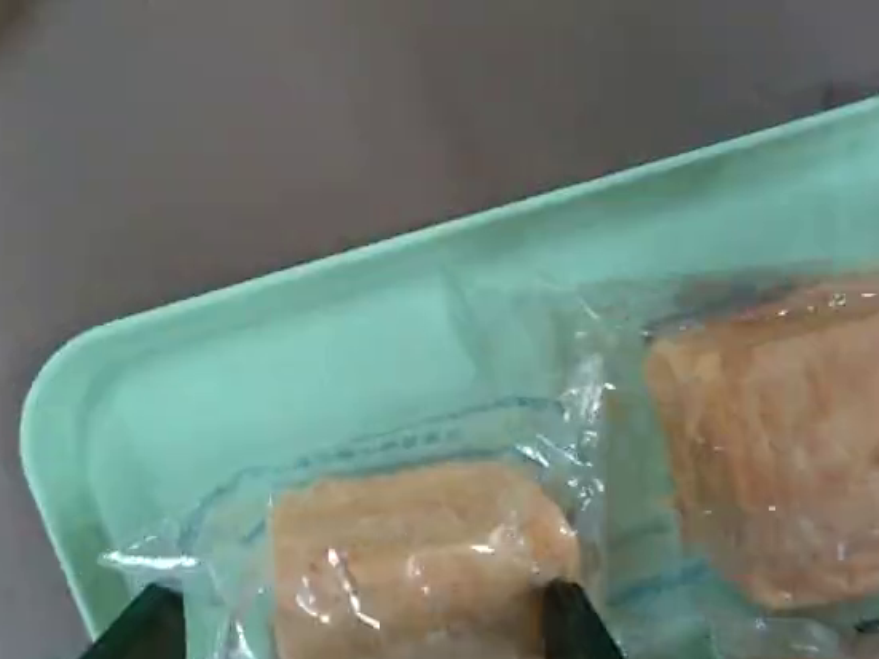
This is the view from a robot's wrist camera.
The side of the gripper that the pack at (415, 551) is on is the right.
